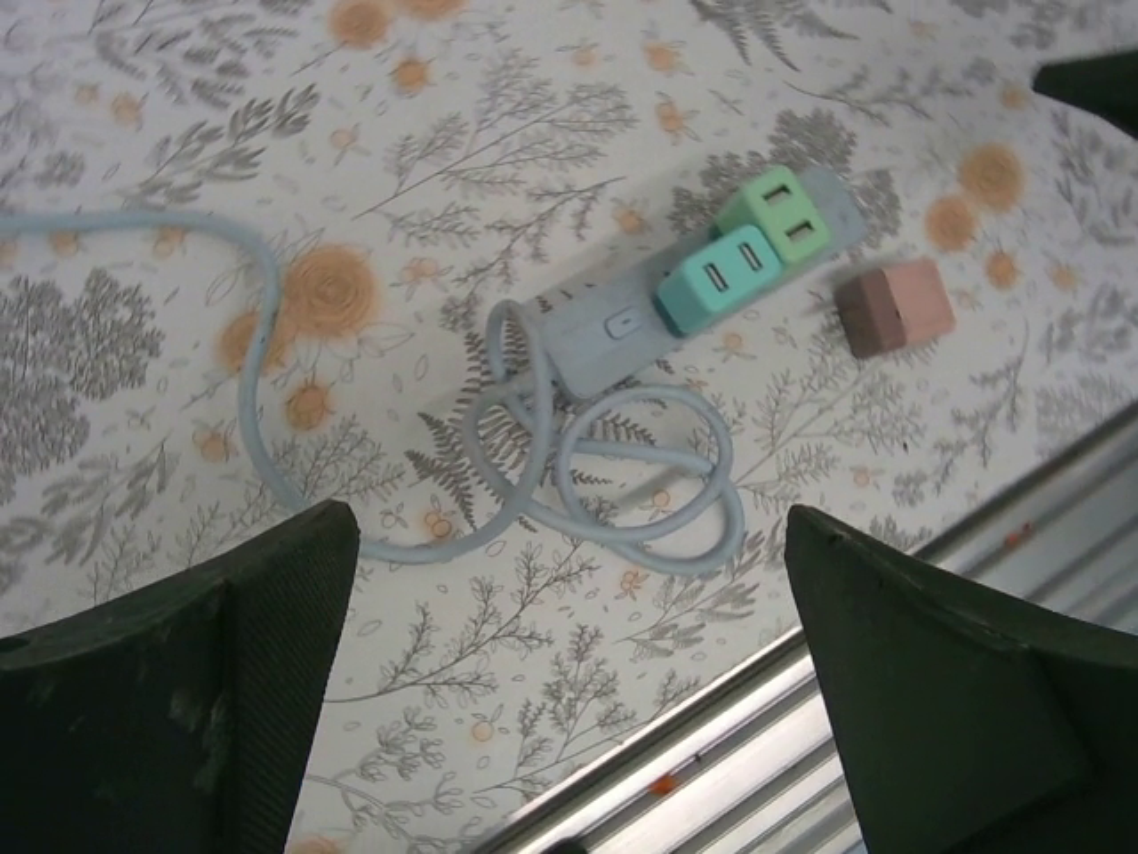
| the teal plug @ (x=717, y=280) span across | 3.0 cm. |
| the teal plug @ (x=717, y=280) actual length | 5.5 cm. |
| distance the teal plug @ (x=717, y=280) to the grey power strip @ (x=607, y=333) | 5.8 cm. |
